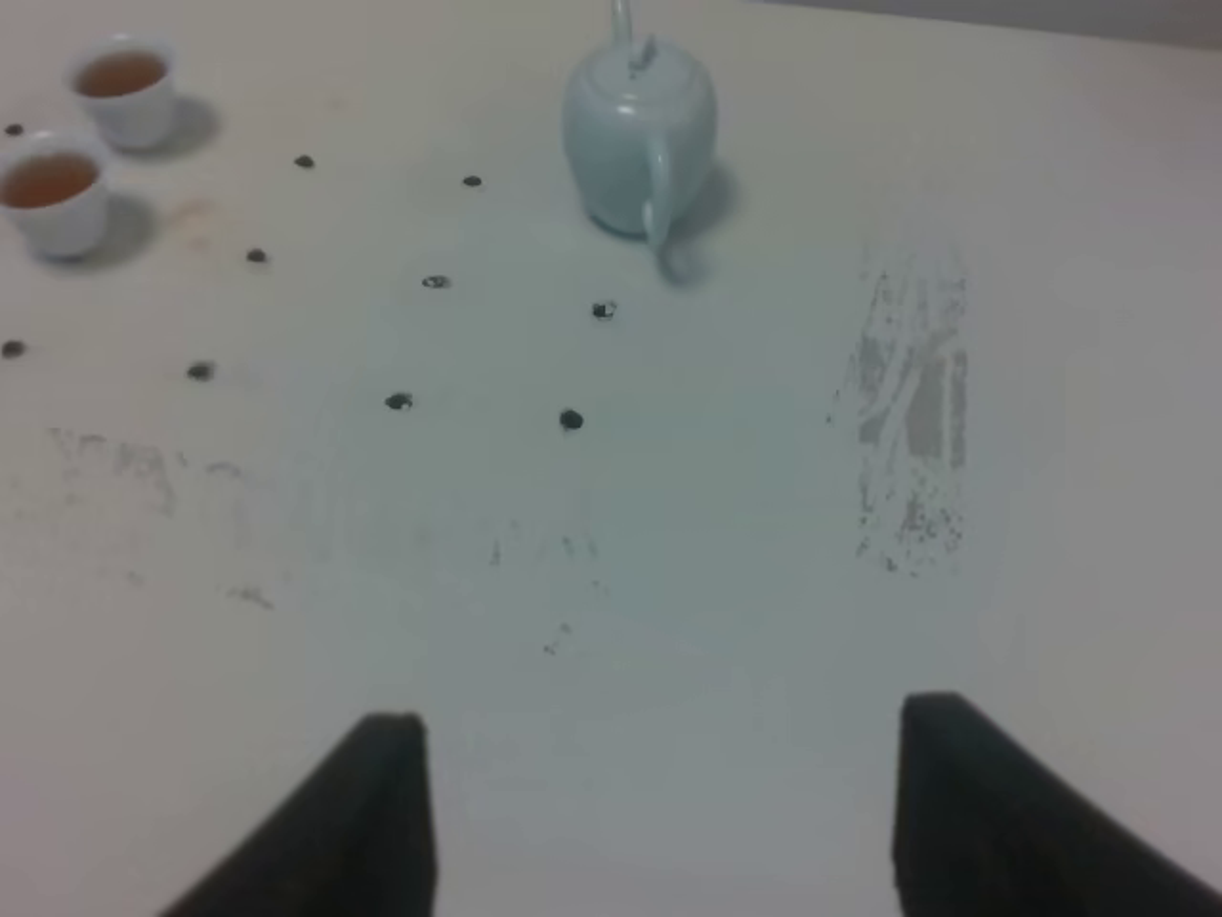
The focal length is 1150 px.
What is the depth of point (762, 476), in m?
0.448
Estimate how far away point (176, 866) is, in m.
0.352
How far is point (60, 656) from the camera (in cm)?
40.1
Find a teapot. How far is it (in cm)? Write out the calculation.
Location: (638, 123)
Edges: (589, 213), (682, 51)
Size in the image = sqrt((682 - 589)**2 + (213 - 51)**2) = 187 px
Real size ~ 8.2 cm
Depth = focal length * real size / size in the image = 1150 * 8.2 / 187 = 50.4 cm
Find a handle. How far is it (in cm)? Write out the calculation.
Location: (655, 214)
Edges: (656, 134), (656, 251)
Size in the image = 251 - 134 = 117 px
Real size ~ 5.2 cm
Depth = focal length * real size / size in the image = 1150 * 5.2 / 117 = 51.1 cm
